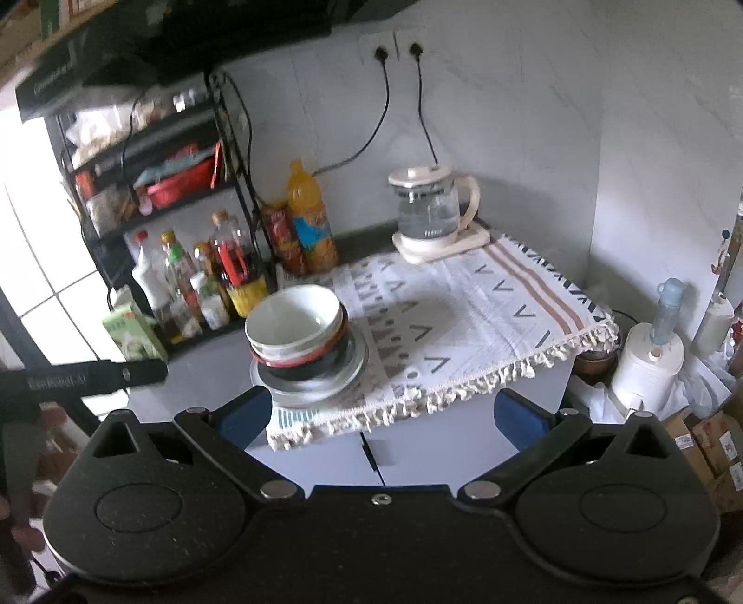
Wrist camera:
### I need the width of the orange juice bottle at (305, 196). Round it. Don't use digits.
Eight centimetres

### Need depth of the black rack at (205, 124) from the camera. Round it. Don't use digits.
Sixty-four centimetres

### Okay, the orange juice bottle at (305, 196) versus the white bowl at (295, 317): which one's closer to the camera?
The white bowl

